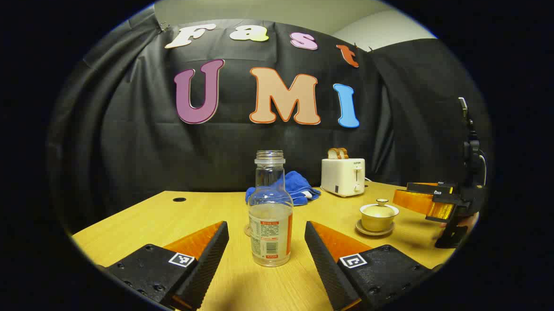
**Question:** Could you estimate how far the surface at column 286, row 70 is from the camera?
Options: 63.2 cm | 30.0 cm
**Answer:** 63.2 cm

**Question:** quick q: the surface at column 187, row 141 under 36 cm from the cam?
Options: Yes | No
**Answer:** No

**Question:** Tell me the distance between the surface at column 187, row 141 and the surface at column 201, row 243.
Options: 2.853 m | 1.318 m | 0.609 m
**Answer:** 0.609 m

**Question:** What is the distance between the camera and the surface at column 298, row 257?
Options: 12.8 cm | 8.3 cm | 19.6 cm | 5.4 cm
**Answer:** 19.6 cm

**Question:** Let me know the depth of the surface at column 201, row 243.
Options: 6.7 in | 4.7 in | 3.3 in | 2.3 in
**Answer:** 3.3 in

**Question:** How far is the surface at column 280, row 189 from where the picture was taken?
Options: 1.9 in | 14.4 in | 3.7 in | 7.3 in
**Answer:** 7.3 in

